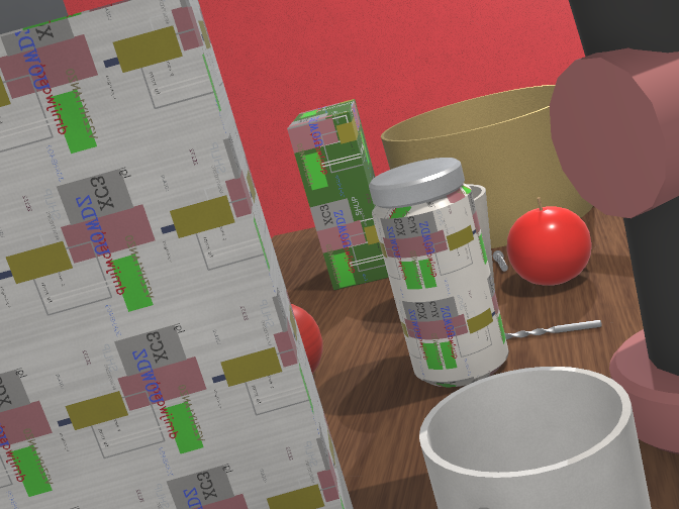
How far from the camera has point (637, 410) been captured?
42.6 centimetres

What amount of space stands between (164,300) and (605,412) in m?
0.18

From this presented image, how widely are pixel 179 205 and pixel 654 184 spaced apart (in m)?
0.20

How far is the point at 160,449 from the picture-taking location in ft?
1.13

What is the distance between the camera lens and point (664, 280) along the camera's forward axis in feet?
1.34

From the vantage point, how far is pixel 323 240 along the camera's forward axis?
31.31 inches

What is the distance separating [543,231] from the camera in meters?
0.65

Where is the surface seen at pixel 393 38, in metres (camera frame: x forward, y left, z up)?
(2.815, -0.179, 0.716)

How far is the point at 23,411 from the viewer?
0.34 metres

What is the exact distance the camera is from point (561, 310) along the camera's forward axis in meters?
0.62

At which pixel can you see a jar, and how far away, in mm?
[439,272], 524 mm

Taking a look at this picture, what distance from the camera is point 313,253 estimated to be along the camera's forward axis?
95.3 cm

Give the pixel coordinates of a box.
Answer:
(340, 191)

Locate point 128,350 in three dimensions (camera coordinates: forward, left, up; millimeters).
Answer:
(334, 83, -38)

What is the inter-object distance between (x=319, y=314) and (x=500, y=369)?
0.766 ft

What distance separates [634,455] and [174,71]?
21.3cm
